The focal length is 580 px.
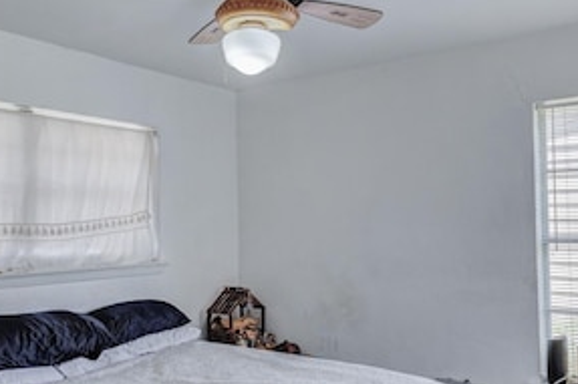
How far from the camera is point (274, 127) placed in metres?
4.55

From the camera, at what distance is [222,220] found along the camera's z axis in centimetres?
460

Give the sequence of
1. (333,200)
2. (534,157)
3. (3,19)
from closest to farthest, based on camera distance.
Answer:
1. (3,19)
2. (534,157)
3. (333,200)

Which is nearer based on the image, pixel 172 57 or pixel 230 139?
pixel 172 57

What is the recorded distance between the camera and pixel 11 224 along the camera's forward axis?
10.3 feet

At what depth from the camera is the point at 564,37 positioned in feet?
11.3

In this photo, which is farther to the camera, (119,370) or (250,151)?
(250,151)

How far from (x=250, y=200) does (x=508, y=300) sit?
79.8 inches

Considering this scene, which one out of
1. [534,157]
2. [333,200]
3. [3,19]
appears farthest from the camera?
[333,200]

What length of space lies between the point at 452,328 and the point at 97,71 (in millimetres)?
2760

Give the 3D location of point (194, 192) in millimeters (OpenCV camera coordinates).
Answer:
(-731, 3, 4358)

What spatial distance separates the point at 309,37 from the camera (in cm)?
346

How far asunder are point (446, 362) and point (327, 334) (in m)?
0.86

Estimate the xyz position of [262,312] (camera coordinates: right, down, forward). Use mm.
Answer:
(-224, 945, 4544)

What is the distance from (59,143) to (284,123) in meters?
1.73

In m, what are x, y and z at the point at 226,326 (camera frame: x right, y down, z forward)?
(-0.47, 0.99, 4.24)

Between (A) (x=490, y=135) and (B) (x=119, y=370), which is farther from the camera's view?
(A) (x=490, y=135)

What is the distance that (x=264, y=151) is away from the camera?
4.60m

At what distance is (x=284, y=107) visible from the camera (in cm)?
450

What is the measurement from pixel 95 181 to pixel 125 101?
606 millimetres

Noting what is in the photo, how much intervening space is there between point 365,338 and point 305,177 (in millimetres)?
1224

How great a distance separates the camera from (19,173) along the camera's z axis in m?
3.21

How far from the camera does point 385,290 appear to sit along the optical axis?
3.99m
